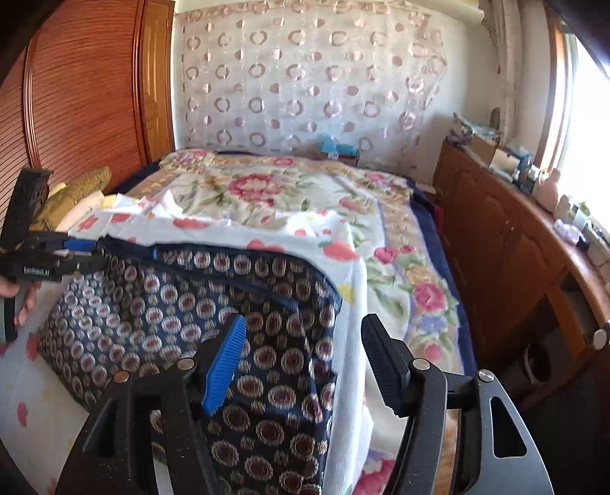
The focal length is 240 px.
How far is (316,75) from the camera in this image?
57.86 inches

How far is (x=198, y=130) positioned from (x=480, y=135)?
2419 mm

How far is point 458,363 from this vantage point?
474mm

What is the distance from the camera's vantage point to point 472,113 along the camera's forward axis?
1372 millimetres

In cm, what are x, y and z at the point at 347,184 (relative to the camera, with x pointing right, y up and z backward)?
(21.2, 37.5, -113.5)

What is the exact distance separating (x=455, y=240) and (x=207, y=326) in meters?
1.585

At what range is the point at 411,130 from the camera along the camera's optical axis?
1.628m

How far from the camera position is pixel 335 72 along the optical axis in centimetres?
143.3

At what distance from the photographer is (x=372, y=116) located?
163.1cm

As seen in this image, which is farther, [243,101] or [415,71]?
[243,101]

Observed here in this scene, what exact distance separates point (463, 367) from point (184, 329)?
24.75 inches

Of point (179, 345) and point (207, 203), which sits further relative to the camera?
point (207, 203)

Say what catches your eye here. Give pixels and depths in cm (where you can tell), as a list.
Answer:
- wooden wardrobe (84,99)
- wooden cabinet (507,244): 84.2 cm

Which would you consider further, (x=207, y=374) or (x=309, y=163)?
(x=309, y=163)

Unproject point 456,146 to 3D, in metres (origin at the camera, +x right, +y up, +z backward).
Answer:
(1.152, 0.861, -1.389)

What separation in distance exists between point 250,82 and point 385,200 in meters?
1.534

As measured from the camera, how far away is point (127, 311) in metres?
0.234

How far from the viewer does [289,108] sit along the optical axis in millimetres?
1686
